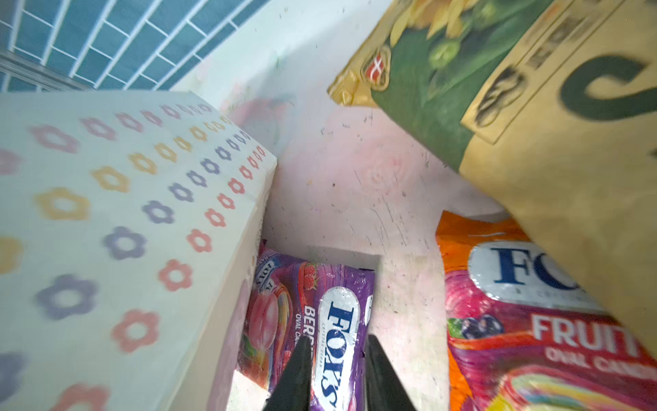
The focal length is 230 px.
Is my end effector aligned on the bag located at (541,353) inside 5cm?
no

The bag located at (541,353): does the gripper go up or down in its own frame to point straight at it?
down

